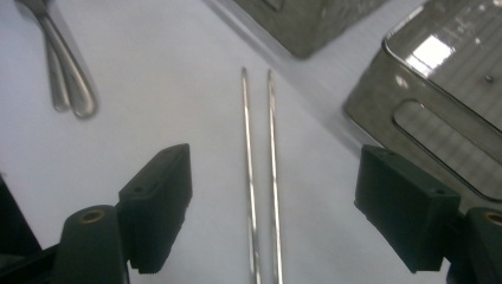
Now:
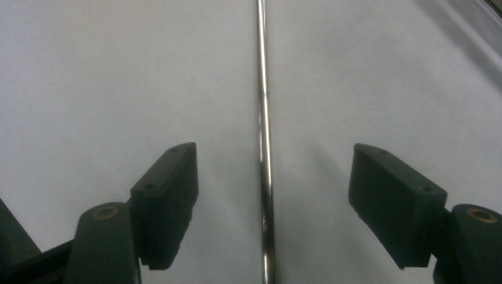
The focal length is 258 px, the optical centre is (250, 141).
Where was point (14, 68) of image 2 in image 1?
[84, 182]
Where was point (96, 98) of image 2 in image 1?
hidden
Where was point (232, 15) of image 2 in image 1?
[230, 149]
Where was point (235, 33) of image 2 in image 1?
[232, 160]
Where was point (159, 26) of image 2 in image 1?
hidden
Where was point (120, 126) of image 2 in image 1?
hidden
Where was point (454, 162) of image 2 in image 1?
[377, 242]
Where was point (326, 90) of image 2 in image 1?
[290, 195]
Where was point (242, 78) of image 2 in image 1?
[236, 188]
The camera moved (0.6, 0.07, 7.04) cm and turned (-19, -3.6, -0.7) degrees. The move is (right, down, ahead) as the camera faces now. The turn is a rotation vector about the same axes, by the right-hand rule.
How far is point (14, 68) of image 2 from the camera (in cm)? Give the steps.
In image 1: (84, 182)
Lens distortion: small
With the camera's turn undone = (84, 182) rotated by (19, 3.6, 0.7) degrees = (106, 94)
Shift in x = 106 - 14 = 92 px
Pixels from centre = 106 - 250 = -144 px
Depth = (focal length * move right - pixels from centre * move ahead) / shift = (258 * 0.6 - (-144) * 7.04) / 92 = (154.8 - (-1013.76)) / 92 = 1168.56 / 92 = 12.7 cm
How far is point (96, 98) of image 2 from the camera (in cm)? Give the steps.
In image 1: hidden, so can't triangulate
Depth by eye ≈ 12.7 cm
